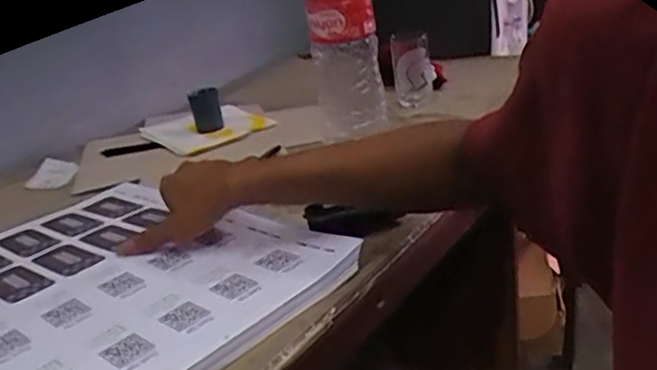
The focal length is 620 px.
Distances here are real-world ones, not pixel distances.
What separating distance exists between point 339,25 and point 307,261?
31.5 centimetres

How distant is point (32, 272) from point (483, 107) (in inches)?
34.38

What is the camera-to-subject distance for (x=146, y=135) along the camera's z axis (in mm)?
1099

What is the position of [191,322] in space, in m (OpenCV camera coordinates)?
(-0.113, 0.113, 0.515)

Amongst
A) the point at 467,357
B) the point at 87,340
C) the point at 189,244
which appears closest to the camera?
the point at 87,340

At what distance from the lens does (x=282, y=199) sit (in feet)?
2.05

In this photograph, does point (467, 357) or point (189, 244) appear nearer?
point (189, 244)

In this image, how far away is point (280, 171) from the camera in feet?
1.87

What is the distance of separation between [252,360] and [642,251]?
0.997 ft

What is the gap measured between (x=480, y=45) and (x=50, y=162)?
1046 millimetres

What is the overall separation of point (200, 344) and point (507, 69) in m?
1.00

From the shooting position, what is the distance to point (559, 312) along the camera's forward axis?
1183 millimetres

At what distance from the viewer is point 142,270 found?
1.998 ft

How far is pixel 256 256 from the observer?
61.3 centimetres

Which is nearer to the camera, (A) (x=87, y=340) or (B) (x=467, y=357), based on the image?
(A) (x=87, y=340)

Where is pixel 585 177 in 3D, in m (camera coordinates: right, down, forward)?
(0.133, -0.004, 0.325)

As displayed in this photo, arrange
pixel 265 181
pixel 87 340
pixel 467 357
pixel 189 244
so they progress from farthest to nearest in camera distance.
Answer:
pixel 467 357
pixel 189 244
pixel 265 181
pixel 87 340

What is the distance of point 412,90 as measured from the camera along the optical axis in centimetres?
112.0

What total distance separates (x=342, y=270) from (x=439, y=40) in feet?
3.32

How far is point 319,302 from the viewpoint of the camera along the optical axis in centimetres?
54.3

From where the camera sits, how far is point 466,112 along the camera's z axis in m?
1.22

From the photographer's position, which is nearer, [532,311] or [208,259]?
[208,259]

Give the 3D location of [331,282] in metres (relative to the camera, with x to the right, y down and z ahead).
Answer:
(0.003, 0.087, 0.562)
